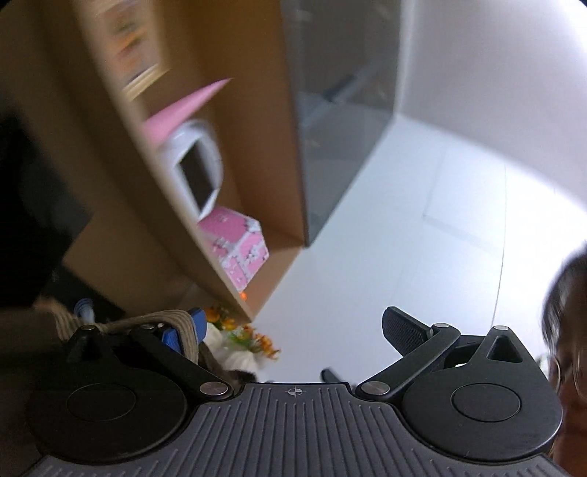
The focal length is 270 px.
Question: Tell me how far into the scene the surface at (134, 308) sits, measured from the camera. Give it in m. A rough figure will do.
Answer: Approx. 0.64 metres

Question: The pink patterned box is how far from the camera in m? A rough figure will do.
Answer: Approx. 0.66 metres

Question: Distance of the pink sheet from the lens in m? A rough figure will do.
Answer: Approx. 0.36 metres

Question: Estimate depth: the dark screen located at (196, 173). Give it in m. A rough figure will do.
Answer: Approx. 0.51 metres

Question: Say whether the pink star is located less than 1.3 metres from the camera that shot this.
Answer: There isn't a pink star in this view.

